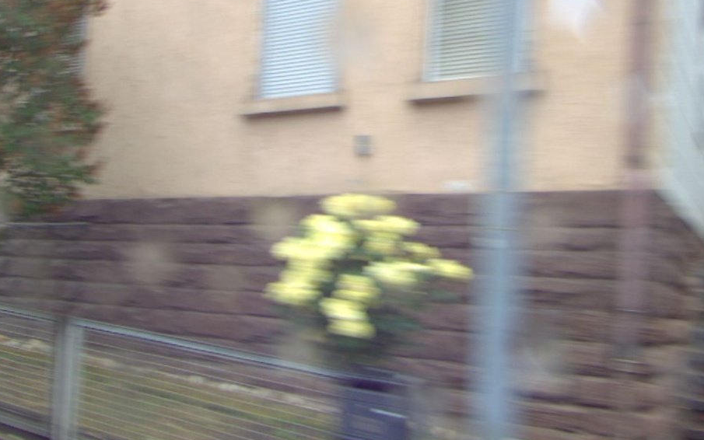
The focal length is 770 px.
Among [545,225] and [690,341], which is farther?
[690,341]

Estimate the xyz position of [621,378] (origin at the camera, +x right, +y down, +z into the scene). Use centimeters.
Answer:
(185, 105, 526)

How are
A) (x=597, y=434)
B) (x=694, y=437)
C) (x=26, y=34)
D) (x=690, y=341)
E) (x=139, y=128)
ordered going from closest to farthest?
(x=597, y=434) < (x=694, y=437) < (x=26, y=34) < (x=690, y=341) < (x=139, y=128)

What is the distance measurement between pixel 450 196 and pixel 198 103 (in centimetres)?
275

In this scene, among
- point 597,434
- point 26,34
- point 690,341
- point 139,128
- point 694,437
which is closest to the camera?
point 597,434

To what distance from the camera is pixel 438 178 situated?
6.06 meters

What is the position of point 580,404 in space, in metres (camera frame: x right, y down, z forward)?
(1.61, 1.25, 5.37)

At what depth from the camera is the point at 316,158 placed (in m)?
6.62

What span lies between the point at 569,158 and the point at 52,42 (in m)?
3.86

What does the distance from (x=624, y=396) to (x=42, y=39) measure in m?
4.89

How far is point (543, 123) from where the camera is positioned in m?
5.73

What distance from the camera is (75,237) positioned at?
792 cm

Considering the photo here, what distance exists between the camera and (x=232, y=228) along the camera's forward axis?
273 inches

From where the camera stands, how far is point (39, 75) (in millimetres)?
6643

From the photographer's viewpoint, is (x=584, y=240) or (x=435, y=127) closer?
(x=584, y=240)

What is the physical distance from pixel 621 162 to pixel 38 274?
599 cm

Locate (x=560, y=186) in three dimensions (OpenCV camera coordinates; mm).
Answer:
(1501, -226, 5617)

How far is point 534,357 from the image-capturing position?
5.48 metres

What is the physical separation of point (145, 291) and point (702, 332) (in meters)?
5.09

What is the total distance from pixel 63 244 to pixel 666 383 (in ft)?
19.5

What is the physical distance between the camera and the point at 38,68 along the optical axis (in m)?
5.85

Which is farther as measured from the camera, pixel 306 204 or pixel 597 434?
pixel 306 204

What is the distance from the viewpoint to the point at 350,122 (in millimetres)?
6488
